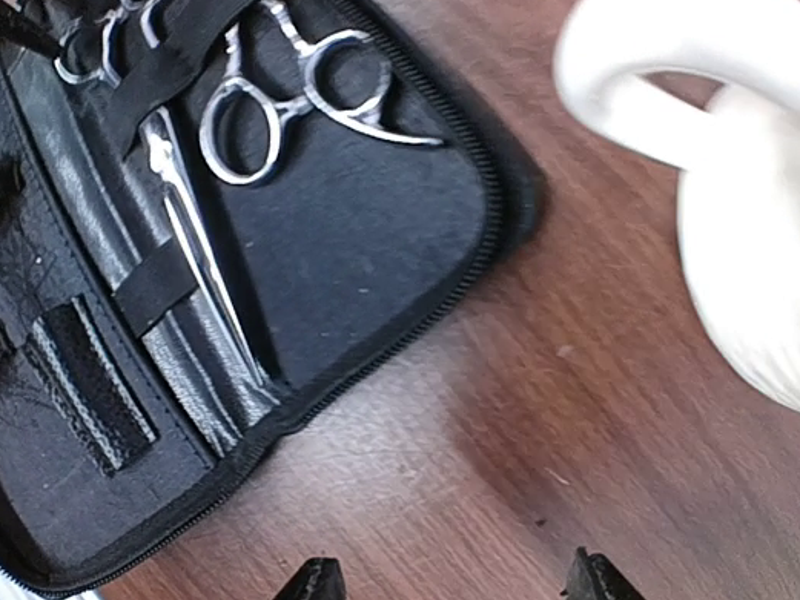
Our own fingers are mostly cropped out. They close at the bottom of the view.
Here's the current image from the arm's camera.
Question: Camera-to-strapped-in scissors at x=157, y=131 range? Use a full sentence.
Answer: The estimated depth of the strapped-in scissors at x=157, y=131 from the camera is 13.2 cm.

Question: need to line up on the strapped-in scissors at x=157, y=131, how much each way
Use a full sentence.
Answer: The sideways and vertical offset from the gripper's axis to the strapped-in scissors at x=157, y=131 is 8.7 cm to the left and 8.1 cm up.

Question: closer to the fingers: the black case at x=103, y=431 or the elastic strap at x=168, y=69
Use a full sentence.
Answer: Looking at the black case at x=103, y=431 and the elastic strap at x=168, y=69, the one closer to the robot's fingers is the black case.

